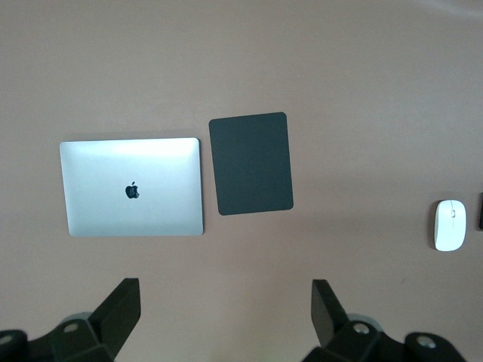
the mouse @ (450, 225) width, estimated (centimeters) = 6
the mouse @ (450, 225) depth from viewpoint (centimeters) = 61
